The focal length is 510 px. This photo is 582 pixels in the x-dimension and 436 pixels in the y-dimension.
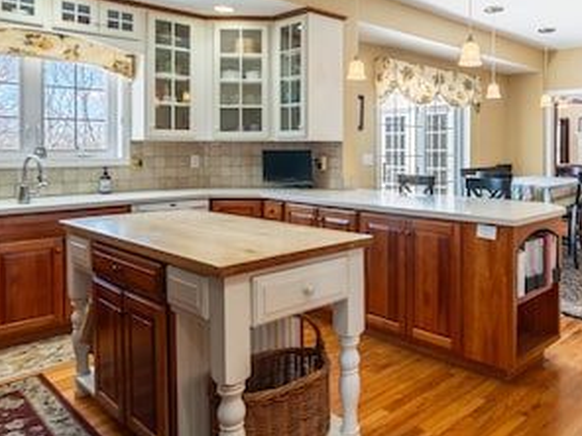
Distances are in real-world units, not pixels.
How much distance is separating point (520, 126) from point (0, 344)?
627 centimetres

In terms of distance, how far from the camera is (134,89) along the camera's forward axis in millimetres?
4353

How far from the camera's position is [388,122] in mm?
6172

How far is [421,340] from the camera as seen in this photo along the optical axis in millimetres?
2939

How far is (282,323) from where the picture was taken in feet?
7.43

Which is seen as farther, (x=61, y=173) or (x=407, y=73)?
(x=407, y=73)

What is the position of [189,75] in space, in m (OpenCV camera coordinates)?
(-0.80, -1.22, 4.47)

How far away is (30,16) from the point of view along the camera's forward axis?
3802 mm

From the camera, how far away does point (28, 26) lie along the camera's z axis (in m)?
3.80

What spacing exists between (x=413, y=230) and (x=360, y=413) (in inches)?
39.8

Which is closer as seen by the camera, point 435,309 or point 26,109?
point 435,309

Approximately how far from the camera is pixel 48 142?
4175mm

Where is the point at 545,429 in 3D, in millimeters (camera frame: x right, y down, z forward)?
(1112, 919, 2118)

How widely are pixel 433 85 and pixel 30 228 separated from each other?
427cm

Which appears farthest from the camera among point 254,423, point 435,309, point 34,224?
point 34,224

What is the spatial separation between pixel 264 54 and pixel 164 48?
80 cm

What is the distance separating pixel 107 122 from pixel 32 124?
0.50m

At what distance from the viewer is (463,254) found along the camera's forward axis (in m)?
2.63

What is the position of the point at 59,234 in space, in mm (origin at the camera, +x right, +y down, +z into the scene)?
(-1398, 78, 3655)

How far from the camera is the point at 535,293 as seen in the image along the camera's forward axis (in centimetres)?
262

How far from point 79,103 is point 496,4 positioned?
374 cm

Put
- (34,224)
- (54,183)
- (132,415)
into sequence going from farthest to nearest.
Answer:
(54,183), (34,224), (132,415)

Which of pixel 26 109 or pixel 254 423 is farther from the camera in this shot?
pixel 26 109
